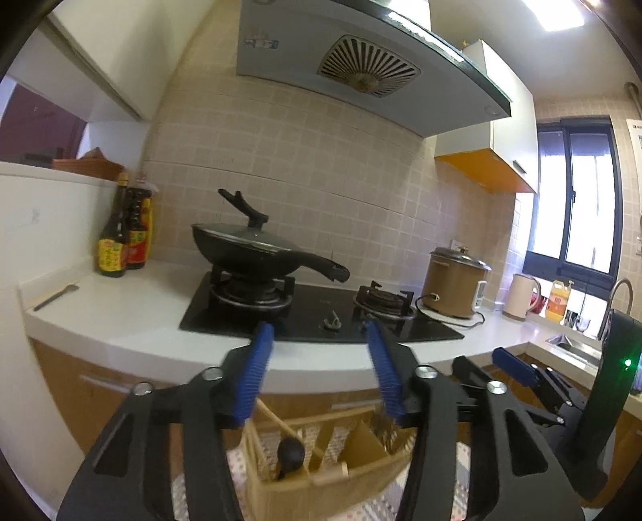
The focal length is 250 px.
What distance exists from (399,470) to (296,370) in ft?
0.701

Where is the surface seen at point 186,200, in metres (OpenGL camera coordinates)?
(-0.477, 0.231, -0.763)

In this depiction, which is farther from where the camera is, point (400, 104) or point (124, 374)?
point (400, 104)

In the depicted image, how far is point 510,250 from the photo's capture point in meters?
1.094

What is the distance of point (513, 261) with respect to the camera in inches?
44.09

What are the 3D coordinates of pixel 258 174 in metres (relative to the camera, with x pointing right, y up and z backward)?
(-0.222, 0.329, -0.826)

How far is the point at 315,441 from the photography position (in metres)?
0.220

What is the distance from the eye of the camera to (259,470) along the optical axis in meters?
0.147

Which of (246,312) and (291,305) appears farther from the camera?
(291,305)

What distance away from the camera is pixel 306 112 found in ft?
2.692

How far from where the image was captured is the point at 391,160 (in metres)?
0.972

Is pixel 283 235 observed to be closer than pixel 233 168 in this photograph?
No

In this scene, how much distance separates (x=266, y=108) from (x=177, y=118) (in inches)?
13.40

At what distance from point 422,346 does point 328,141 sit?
78.8cm

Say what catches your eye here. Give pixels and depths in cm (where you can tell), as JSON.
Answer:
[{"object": "stove", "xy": [321, 313]}, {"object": "wicker basket", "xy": [321, 487]}, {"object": "black-knobbed utensil", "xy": [291, 453]}, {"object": "lidded wok", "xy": [249, 251], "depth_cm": 47.9}]

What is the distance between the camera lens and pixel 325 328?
20.30 inches

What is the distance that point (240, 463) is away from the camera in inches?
9.60

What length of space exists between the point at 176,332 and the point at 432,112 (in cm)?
108.1
